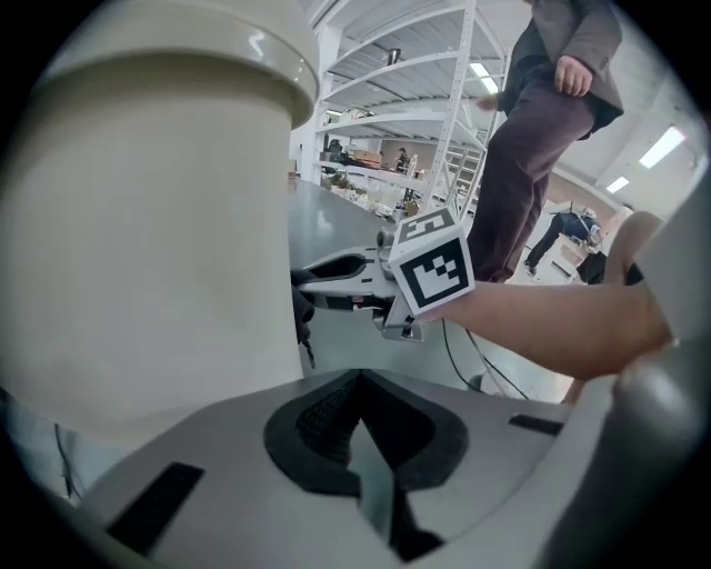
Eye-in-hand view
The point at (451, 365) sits 374 mm from the camera.
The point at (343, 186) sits 2161 mm from the camera.
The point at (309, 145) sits 1823 mm from the camera.
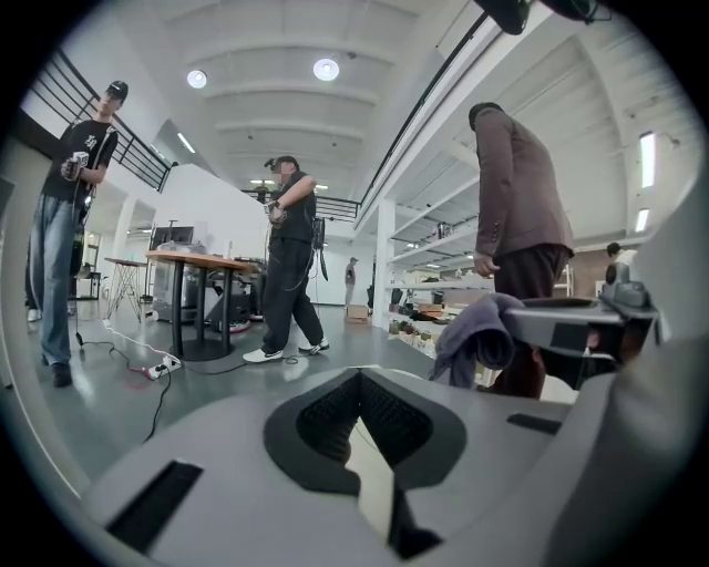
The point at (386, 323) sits 2798 mm from the camera.
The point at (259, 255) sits 3172 mm from the camera.
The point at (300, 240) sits 1210 mm from the camera.
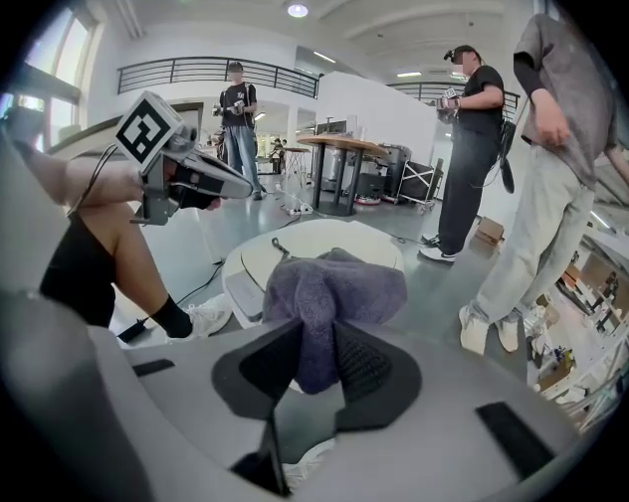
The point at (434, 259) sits 1003 mm from the camera.
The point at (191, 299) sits 541 mm from the camera.
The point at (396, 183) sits 2259 mm from the camera.
